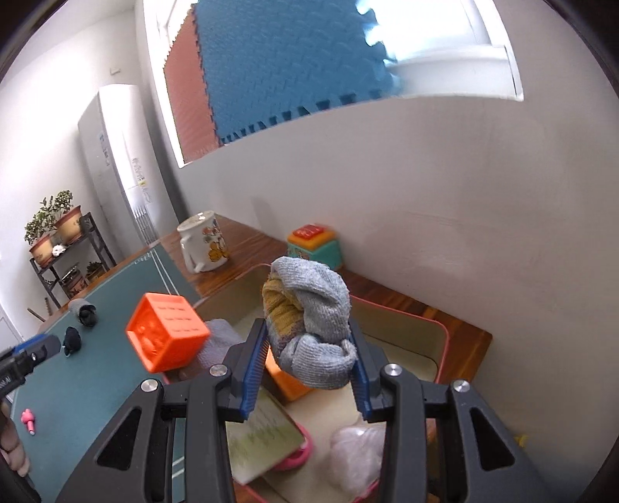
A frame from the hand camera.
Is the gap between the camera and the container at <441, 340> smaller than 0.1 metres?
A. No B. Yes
A. No
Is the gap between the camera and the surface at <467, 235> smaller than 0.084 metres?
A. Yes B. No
B. No
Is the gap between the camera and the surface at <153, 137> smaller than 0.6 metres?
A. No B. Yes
A. No
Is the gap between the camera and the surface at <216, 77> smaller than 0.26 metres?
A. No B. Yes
A. No
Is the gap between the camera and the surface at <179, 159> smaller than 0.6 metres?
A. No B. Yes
A. No
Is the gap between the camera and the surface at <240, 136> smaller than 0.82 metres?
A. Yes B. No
A. Yes
